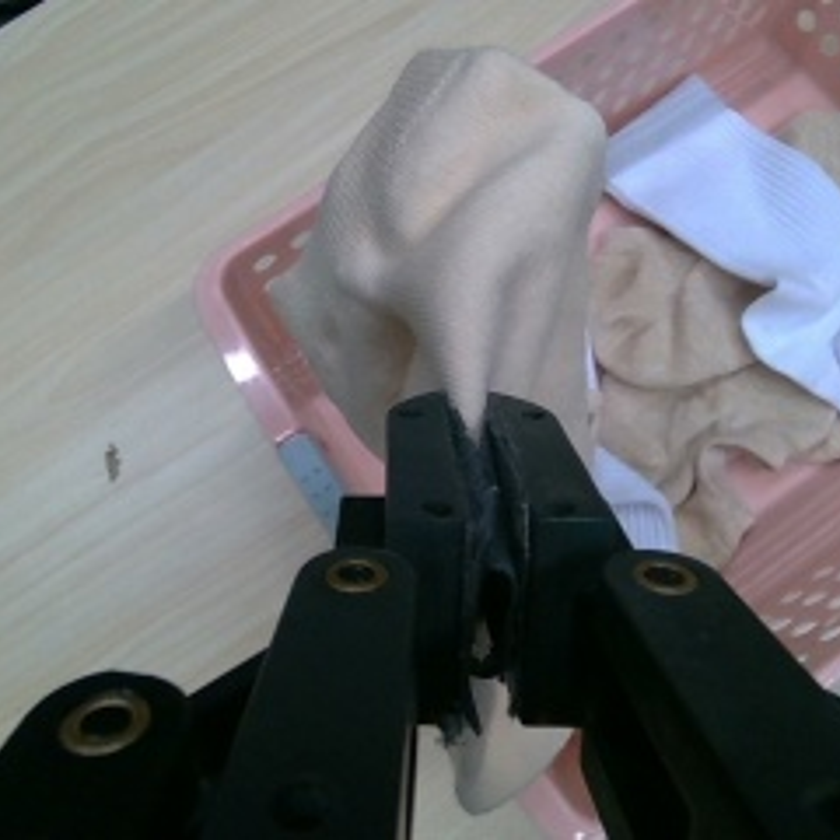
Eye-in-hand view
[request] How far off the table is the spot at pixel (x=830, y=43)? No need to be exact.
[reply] 2cm
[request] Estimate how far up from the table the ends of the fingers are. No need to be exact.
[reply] 20cm
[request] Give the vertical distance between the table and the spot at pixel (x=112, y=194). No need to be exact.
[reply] 0cm
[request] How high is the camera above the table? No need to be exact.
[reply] 31cm
